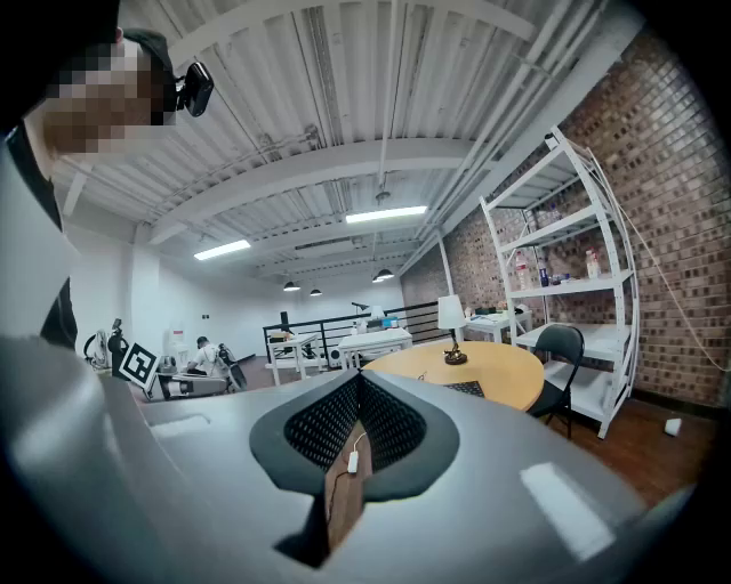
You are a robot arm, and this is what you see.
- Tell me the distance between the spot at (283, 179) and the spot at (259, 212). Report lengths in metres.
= 1.415
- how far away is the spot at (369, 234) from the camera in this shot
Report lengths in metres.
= 4.303
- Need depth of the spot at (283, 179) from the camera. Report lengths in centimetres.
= 166.1
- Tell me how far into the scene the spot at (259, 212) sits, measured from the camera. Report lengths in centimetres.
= 269.4
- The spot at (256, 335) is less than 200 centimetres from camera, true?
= No.
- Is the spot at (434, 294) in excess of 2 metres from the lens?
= Yes.
